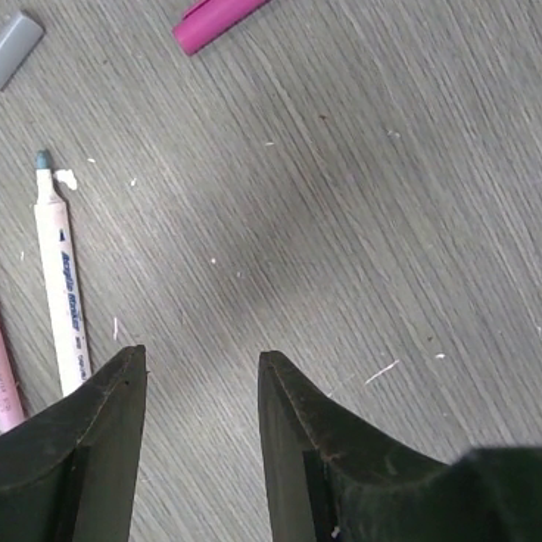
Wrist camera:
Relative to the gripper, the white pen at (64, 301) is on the left.
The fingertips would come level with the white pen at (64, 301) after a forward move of 0.066 meters.
